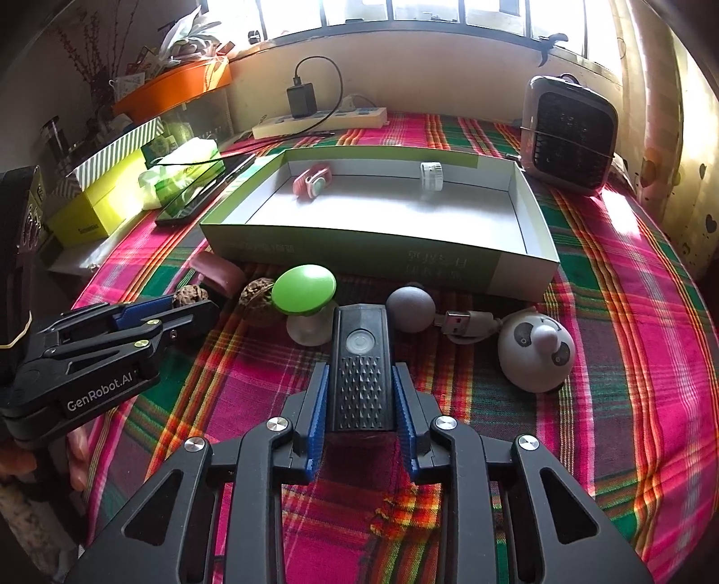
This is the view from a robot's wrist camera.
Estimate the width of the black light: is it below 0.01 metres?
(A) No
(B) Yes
(A)
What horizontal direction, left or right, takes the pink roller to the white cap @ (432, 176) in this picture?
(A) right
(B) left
(A)
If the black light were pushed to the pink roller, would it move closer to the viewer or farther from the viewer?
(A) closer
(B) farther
(B)
